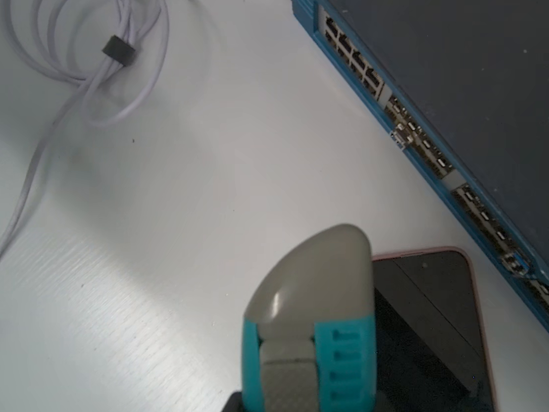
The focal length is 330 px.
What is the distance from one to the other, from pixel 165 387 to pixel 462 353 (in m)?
0.192

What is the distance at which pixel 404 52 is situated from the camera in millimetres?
197

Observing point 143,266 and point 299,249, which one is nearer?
point 299,249

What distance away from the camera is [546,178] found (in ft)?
0.572

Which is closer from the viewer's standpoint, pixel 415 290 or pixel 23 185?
pixel 415 290

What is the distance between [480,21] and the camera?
0.194m

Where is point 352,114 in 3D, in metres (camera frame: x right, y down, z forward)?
(0.058, -0.061, 0.240)

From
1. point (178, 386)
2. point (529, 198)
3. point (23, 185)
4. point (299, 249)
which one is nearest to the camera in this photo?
point (299, 249)

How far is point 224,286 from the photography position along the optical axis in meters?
0.230

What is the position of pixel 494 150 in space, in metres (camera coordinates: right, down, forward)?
(0.126, -0.030, 0.181)

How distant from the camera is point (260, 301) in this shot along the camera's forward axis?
0.078m

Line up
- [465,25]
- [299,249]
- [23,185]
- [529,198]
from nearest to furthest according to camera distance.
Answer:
[299,249] → [529,198] → [465,25] → [23,185]

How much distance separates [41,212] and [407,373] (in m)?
0.270

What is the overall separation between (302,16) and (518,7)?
139 mm

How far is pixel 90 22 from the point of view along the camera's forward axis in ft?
0.909

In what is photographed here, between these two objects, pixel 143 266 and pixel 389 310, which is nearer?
pixel 389 310

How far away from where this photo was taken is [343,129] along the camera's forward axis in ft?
0.783

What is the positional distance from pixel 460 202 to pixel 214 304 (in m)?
0.175

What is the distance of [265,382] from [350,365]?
2.0 cm

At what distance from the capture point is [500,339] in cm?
20.1

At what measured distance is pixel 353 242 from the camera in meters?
0.077

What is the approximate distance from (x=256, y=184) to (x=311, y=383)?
6.88 inches

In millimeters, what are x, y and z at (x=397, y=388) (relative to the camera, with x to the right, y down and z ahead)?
(77, 106, 196)
